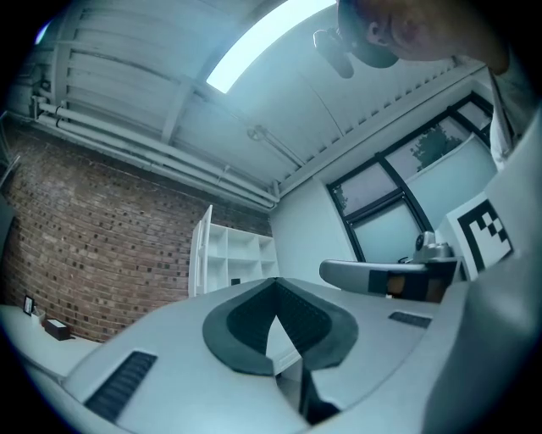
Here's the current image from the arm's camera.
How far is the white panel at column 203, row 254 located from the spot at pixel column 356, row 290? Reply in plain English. Close to 2.9 feet.
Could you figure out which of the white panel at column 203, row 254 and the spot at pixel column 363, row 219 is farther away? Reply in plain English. It's the spot at pixel column 363, row 219.
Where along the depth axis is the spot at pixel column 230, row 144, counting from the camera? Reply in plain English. Roughly 4.9 feet.
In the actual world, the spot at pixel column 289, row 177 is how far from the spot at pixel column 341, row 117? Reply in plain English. The distance is about 3.9 feet.
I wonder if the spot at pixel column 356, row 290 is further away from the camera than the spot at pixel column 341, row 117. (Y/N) N.
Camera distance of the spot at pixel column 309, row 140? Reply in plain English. About 5.2 feet from the camera.
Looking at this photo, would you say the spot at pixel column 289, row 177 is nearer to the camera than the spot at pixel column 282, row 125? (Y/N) N.
